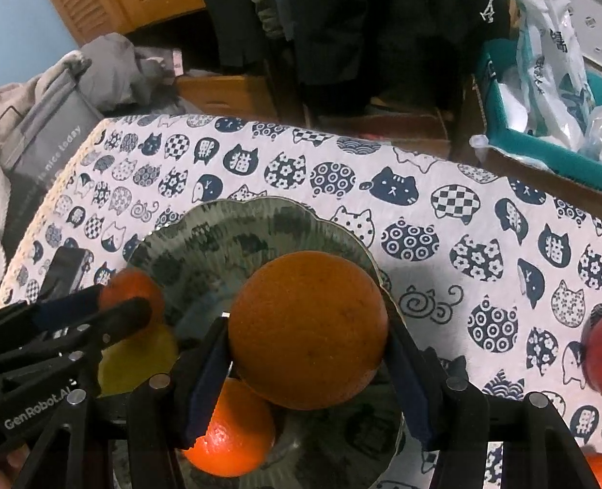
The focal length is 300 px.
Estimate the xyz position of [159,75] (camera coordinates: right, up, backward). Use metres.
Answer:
(-0.380, 0.453, -0.642)

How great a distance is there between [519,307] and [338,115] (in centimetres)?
63.3

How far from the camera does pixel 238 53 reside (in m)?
0.459

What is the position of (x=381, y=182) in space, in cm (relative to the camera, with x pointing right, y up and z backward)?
(6.5, 5.1, -23.4)

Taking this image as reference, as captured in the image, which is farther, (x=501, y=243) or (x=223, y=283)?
(x=223, y=283)

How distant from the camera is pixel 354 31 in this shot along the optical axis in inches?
13.76

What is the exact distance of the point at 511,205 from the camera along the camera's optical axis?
0.628 feet

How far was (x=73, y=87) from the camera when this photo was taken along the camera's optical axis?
372 mm

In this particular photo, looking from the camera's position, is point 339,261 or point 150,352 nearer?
point 339,261

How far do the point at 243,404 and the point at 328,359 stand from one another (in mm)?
94

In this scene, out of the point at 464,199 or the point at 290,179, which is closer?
the point at 464,199

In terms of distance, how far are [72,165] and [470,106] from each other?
2.176ft

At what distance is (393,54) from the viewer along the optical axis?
42.7cm

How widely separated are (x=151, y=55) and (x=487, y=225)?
0.914m

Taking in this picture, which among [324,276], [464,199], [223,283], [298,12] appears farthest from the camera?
[298,12]

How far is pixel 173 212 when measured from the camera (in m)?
0.297

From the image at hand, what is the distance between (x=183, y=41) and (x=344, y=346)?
0.966 metres

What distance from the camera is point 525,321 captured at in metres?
0.157

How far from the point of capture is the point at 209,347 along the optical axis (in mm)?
92

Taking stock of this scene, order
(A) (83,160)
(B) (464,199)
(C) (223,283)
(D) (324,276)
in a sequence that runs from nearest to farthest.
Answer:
(D) (324,276)
(B) (464,199)
(C) (223,283)
(A) (83,160)

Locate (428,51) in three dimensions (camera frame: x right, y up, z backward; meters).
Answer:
(0.204, 0.315, -0.379)

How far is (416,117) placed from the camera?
0.582 m

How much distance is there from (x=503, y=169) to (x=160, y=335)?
0.424 metres
